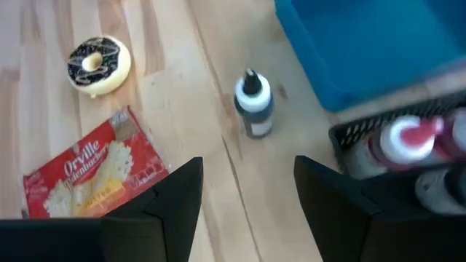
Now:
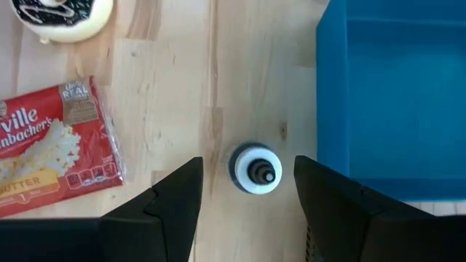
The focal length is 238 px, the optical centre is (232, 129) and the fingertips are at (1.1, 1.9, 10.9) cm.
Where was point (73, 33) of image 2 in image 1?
[109, 83]
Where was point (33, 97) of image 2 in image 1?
[94, 133]
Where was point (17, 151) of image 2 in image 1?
[90, 174]
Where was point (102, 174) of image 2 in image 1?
[153, 171]
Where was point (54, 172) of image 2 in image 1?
[118, 179]
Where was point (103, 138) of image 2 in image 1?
[146, 144]
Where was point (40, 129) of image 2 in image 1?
[103, 153]
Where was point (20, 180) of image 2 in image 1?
[97, 194]
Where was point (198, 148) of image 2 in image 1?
[219, 129]
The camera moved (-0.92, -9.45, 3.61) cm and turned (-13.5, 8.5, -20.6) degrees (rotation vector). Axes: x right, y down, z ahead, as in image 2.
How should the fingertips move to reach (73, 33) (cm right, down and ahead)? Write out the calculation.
Match in image 1: (109, 83)
Lens distortion: small
Without the rotation = (109, 83) rotated by (13.5, -8.5, 20.6) degrees = (85, -44)
Shift in y = -44 - 33 = -77 px
Pixels from centre = -44 - 129 = -173 px
Depth = (focal length * move down - pixels from centre * move ahead) / shift = (238 * (-9.45) - (-173) * 3.61) / (-77) = (-2249.1 - (-624.53)) / (-77) = -1624.57 / (-77) = 21.1 cm
Right of the camera ≈ -14.4 cm
Down from the camera ≈ -8.6 cm
Offset = (right, down, depth) - fingertips = (-14.4, -8.6, 21.1) - (1.1, 1.9, 10.9) = (-15.5, -10.5, 10.2) cm
Between the fingers? no
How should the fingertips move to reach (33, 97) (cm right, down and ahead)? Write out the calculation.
Match in image 1: (94, 133)
Lens distortion: small
Without the rotation = (94, 133) rotated by (13.5, -8.5, 20.6) degrees = (53, 10)
Shift in y = 10 - 97 = -87 px
Pixels from centre = 10 - 129 = -119 px
Depth = (focal length * move down - pixels from centre * move ahead) / shift = (238 * (-9.45) - (-119) * 3.61) / (-87) = (-2249.1 - (-429.59)) / (-87) = -1819.51 / (-87) = 20.9 cm
Right of the camera ≈ -17.7 cm
Down from the camera ≈ -2.8 cm
Offset = (right, down, depth) - fingertips = (-17.7, -2.8, 20.9) - (1.1, 1.9, 10.9) = (-18.8, -4.7, 10.0) cm
Between the fingers? no
